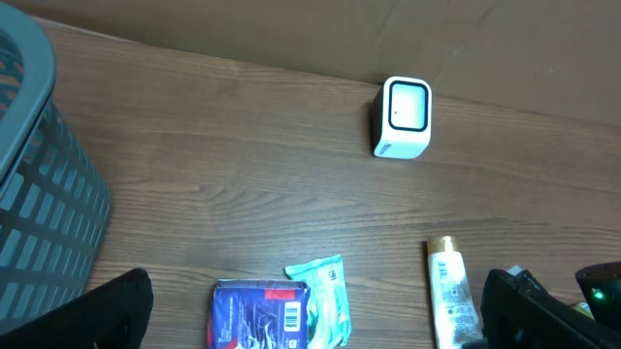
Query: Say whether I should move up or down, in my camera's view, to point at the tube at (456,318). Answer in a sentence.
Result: Nudge it down.
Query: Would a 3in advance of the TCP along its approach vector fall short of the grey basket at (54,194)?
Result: yep
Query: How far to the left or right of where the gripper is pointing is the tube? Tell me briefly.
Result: About 8.2in to the right, I think.
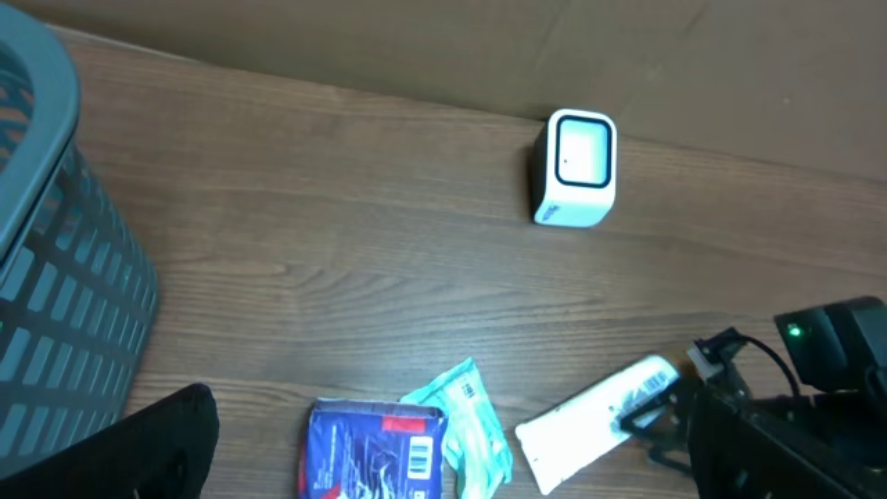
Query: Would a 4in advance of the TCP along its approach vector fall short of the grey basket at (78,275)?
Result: yep
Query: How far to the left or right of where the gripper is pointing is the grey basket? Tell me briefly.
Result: About 9.3in to the left, I think.
